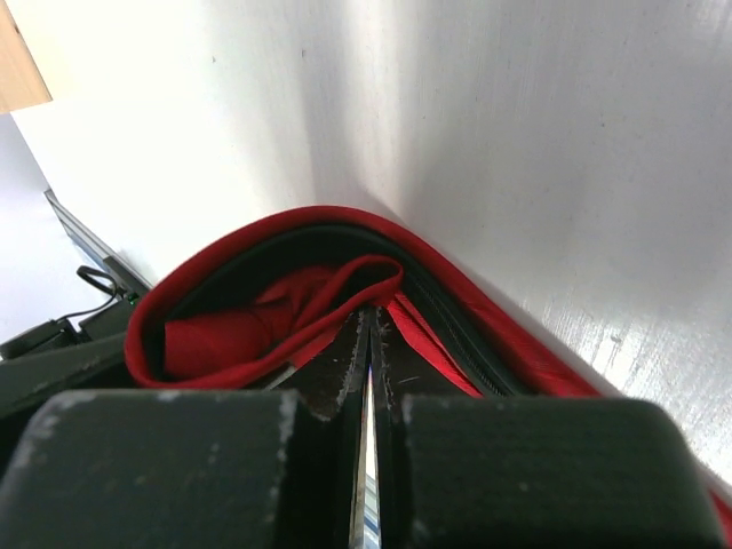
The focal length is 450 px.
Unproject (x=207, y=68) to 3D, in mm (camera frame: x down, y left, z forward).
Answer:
(-91, 73, 188)

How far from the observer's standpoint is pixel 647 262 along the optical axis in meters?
0.098

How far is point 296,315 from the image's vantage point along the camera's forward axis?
15.0 cm

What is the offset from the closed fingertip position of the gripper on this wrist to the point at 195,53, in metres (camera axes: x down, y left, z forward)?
(-0.115, 0.078, 0.039)

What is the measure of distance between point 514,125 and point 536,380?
0.227 ft

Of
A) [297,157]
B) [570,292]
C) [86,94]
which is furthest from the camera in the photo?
[86,94]

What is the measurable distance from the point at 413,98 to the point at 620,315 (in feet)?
0.260

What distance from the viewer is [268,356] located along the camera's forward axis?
13.5 centimetres

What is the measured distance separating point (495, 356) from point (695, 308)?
0.165 ft

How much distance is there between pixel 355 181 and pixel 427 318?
0.182 ft

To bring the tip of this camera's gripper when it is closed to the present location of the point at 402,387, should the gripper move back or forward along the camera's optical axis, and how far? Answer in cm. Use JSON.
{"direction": "back", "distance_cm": 6.5}

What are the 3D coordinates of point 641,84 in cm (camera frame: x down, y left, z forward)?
(-3.7, -5.2, 8.4)

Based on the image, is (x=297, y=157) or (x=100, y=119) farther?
(x=100, y=119)

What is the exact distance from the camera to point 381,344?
11.1 centimetres

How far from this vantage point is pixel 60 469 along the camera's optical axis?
0.028m

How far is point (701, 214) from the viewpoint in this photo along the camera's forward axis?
0.086 m

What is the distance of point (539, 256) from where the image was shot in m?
0.117

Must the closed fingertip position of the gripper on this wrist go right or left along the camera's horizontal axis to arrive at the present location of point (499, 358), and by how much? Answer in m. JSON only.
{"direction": "right", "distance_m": 0.038}

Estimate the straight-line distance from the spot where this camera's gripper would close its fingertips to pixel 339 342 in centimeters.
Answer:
3.6

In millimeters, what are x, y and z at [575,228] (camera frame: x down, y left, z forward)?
(-12, -49, 106)

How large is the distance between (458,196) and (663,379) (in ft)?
0.233

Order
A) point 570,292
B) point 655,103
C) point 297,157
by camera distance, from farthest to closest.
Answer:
point 297,157, point 570,292, point 655,103

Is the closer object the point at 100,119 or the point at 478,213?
the point at 478,213

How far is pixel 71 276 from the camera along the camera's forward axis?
26.08 inches

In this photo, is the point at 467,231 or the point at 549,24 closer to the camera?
the point at 549,24

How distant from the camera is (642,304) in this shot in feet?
0.339

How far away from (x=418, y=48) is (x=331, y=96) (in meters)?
0.040
